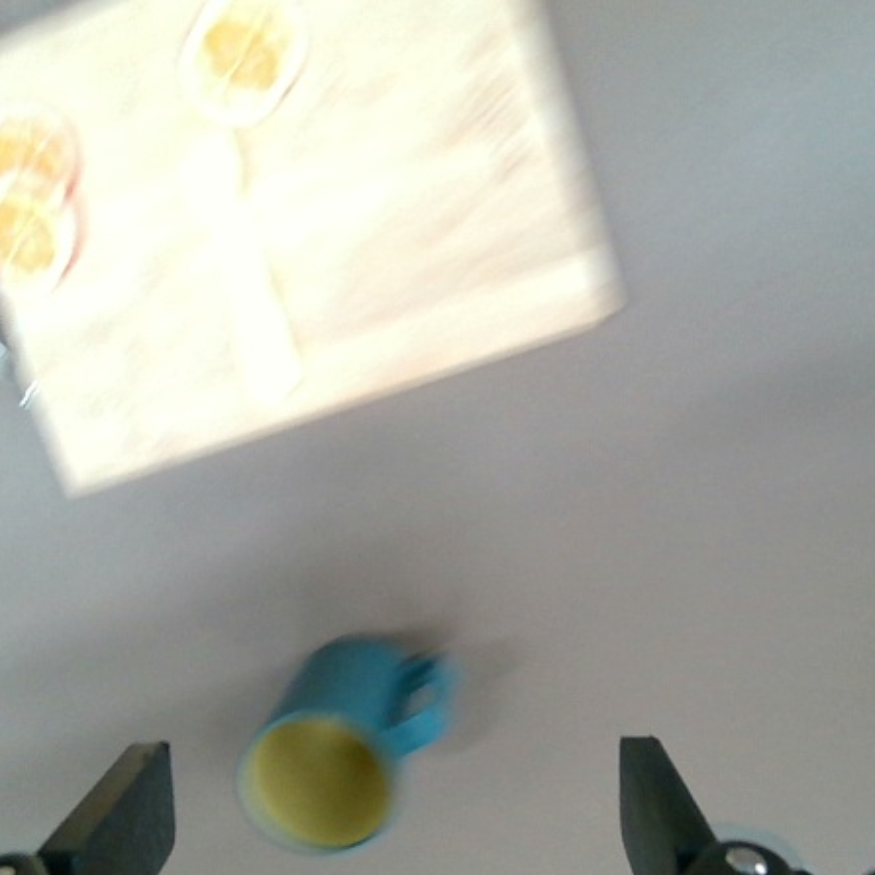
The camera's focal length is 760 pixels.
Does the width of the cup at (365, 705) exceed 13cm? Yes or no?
No.
